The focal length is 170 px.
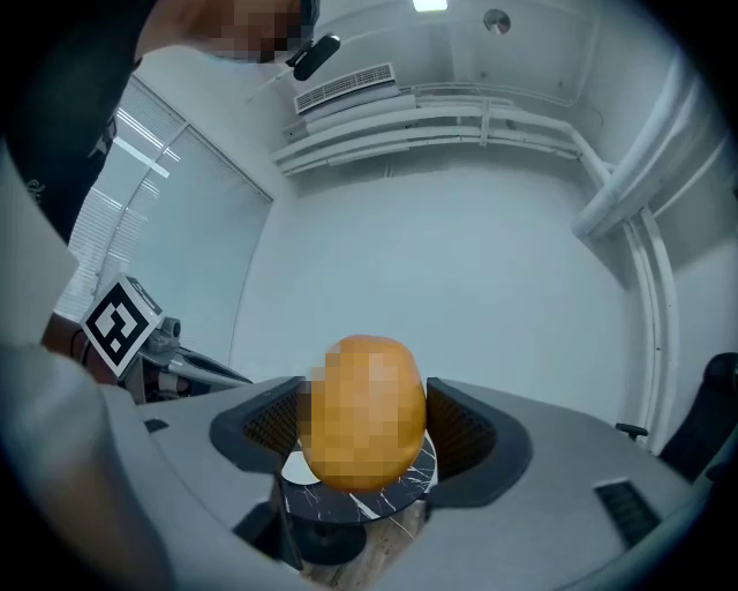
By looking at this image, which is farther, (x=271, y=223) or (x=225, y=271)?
(x=271, y=223)

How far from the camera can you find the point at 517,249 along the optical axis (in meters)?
0.992

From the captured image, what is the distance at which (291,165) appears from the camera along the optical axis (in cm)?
156.1

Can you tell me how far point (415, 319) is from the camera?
112.4cm

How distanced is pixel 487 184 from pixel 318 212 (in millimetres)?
1634

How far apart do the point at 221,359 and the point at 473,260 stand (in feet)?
7.151

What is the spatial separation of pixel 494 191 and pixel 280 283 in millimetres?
2100

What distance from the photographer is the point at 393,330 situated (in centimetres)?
115.1

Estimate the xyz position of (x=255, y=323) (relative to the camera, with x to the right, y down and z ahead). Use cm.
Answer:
(-108.9, 29.4, 149.5)

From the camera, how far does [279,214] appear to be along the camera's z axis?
172.3 centimetres

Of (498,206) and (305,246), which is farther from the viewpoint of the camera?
(305,246)

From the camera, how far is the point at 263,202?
1533 millimetres

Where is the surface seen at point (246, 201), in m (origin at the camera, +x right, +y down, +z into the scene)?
(-1.166, -0.876, 1.347)

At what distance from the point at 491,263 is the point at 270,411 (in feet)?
4.400

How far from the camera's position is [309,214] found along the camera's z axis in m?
1.757

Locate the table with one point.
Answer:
[383,494]

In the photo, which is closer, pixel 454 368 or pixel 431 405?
pixel 431 405

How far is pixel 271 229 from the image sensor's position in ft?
5.420
